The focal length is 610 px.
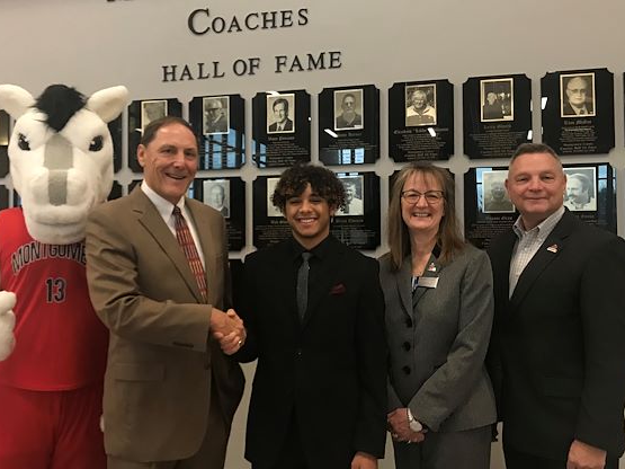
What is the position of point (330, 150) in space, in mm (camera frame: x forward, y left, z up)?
(2589, -76, 356)

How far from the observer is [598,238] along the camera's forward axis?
175cm

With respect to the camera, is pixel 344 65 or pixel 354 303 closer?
pixel 354 303

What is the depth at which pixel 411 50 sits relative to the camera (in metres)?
2.55

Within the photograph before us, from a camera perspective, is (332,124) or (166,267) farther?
(332,124)

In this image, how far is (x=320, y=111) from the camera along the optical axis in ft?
8.55

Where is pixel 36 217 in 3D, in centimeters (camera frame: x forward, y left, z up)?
(181, 83, 5)

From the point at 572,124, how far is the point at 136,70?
1.90 meters

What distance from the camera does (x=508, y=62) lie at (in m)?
2.46

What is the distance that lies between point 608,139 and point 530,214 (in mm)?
722

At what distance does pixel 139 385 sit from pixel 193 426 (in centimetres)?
20

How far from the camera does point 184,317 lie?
160 cm

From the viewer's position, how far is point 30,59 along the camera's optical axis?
114 inches

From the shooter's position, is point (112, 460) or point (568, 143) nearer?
point (112, 460)

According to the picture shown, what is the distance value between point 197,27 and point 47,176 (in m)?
1.25

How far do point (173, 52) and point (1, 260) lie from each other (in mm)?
1315

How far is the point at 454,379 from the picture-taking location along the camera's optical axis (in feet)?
5.65

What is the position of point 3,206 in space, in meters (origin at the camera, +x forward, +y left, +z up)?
(2.89, 1.48, 0.13)

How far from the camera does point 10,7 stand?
294cm

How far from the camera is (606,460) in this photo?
5.85 feet

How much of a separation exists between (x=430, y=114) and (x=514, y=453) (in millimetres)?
1315
